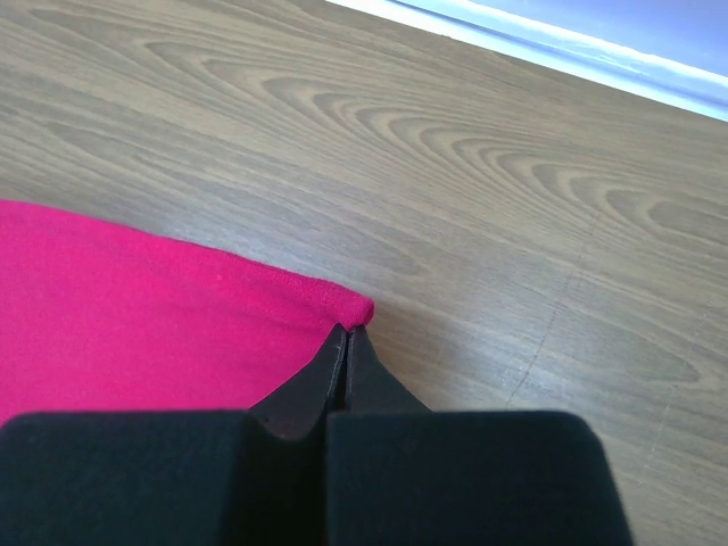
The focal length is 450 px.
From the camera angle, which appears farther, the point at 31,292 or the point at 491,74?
the point at 31,292

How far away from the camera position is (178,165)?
0.930ft

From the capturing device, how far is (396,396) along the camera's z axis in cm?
8.7

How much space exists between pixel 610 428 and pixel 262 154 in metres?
0.250

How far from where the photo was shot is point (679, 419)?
0.739ft

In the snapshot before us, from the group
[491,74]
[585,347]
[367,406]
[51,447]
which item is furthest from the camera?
[491,74]

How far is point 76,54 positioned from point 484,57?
0.274m

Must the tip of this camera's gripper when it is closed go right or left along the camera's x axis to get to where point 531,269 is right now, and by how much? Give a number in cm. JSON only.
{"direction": "right", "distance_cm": 9.6}

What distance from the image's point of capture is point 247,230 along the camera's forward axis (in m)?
0.271

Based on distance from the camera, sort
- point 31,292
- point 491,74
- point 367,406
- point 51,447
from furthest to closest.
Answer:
point 31,292, point 491,74, point 367,406, point 51,447

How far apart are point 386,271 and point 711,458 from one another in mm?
190

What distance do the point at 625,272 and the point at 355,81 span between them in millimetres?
190

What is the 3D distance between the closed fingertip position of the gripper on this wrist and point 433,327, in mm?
109

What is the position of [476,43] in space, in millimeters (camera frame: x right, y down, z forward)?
(65, -138, 264)

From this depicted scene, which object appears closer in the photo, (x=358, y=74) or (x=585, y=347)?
(x=585, y=347)

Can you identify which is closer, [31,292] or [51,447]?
[51,447]

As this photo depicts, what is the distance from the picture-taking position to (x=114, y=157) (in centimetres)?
29.1

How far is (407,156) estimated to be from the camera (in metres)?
0.262

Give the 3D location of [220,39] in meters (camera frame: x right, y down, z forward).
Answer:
(-0.096, -0.155, 0.290)

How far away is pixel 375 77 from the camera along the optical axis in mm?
271

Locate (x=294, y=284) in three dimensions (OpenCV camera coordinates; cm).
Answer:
(-4.0, 0.5, 24.7)

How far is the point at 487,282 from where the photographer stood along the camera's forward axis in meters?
0.247

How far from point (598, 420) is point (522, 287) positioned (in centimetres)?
7.9

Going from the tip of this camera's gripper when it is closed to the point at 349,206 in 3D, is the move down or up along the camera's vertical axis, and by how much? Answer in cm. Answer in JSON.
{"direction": "up", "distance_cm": 6.0}

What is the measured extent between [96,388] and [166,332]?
57mm

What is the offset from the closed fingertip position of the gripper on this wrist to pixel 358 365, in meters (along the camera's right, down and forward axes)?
(0.004, 0.002, -0.043)

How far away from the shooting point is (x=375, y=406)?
0.082m
